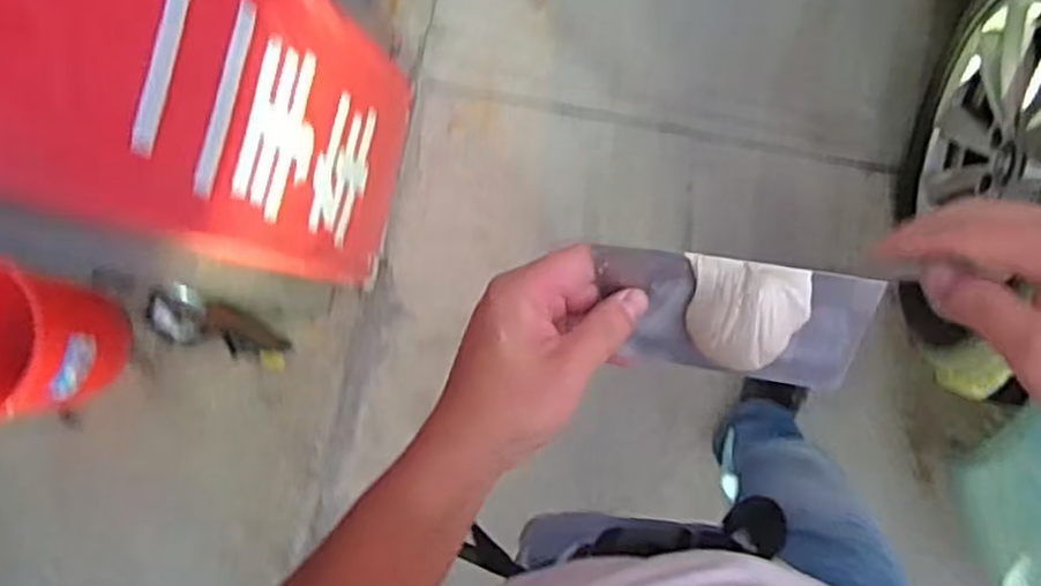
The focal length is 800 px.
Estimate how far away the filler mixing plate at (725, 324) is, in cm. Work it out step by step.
Opposite edges: (595, 279), (873, 320)
True span ≈ 14.1 cm
Apparent span = √((873 - 595)² + (320 - 279)²) = 281 px
Depth = focal length · true span / apparent span = 800 · 14.1 / 281 = 40.1 cm
